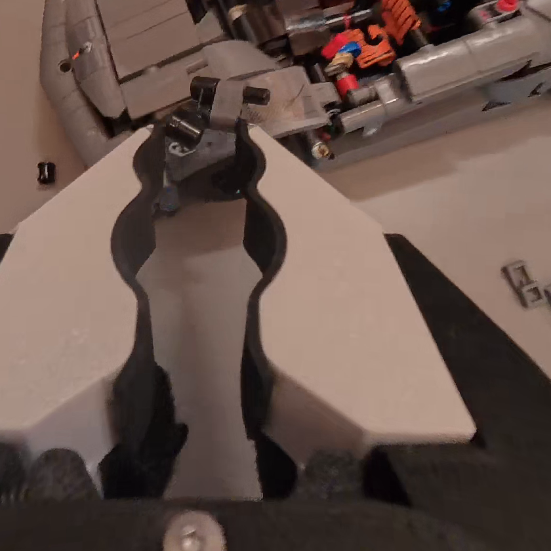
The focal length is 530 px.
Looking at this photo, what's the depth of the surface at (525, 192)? 0.231 meters.
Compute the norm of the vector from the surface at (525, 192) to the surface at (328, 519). 0.206 meters.
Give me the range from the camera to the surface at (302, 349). 0.077 meters.
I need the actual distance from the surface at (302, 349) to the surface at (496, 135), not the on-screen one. 0.196 meters.
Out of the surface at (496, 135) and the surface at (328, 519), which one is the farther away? The surface at (496, 135).
